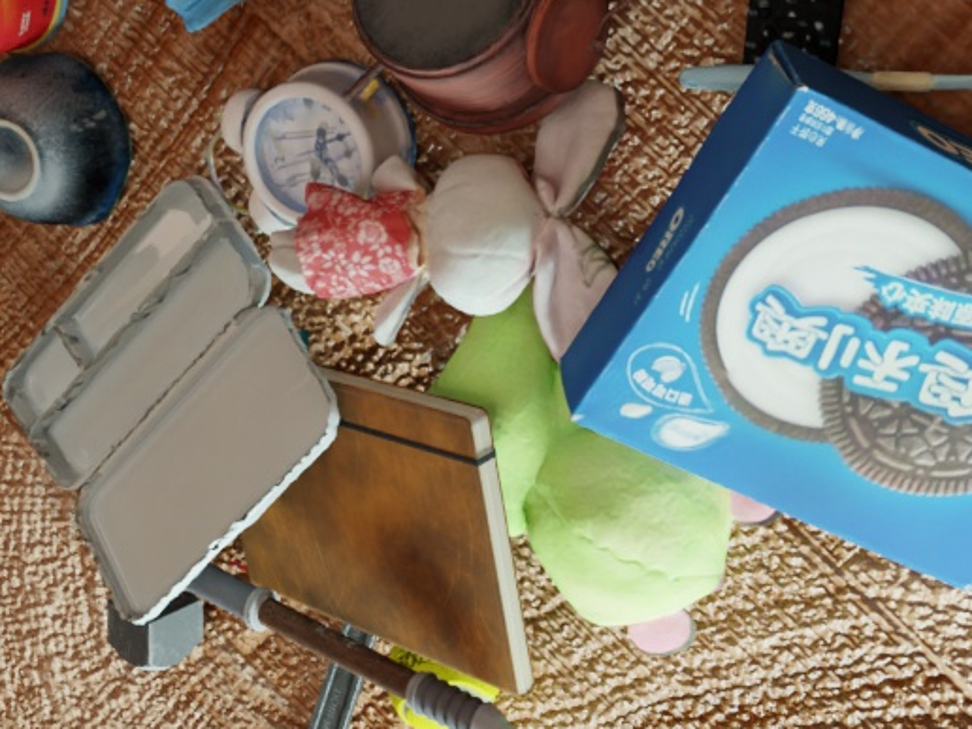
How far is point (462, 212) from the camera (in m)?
0.839
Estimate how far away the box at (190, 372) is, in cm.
98.9
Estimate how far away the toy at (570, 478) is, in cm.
91.5
